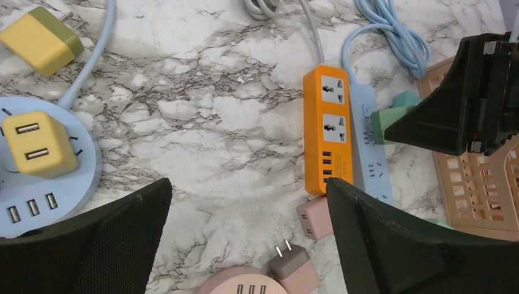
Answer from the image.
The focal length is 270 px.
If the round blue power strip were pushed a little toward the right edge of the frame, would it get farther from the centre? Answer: no
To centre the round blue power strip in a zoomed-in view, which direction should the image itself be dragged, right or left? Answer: right
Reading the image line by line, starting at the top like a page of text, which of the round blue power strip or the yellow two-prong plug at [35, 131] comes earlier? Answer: the yellow two-prong plug
